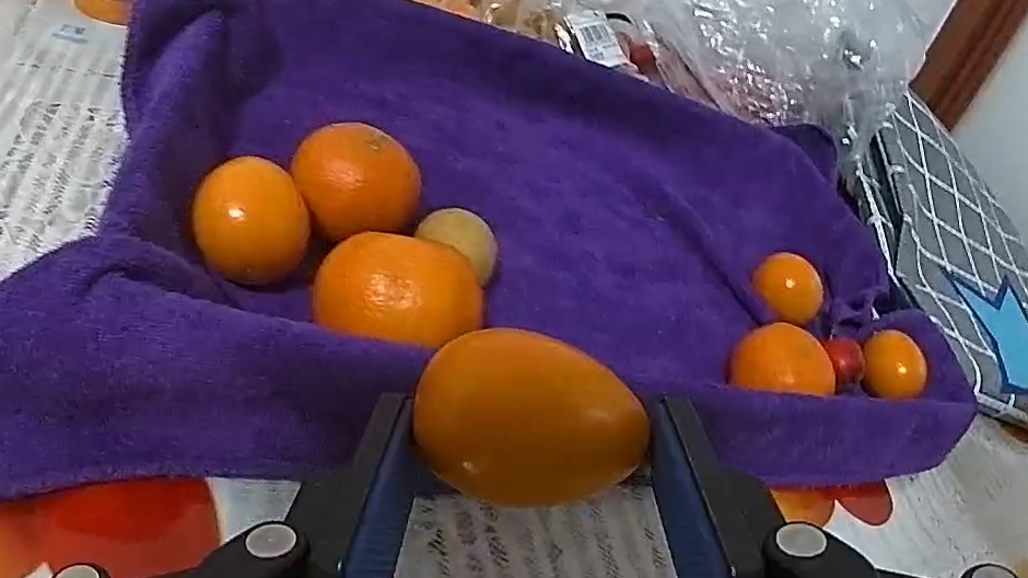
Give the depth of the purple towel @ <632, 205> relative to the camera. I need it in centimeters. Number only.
31.0
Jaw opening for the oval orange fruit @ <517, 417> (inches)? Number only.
1.6
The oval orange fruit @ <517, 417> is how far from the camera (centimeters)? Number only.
10.7
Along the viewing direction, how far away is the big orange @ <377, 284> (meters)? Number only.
0.154
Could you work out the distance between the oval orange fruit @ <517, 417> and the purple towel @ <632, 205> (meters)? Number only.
0.214
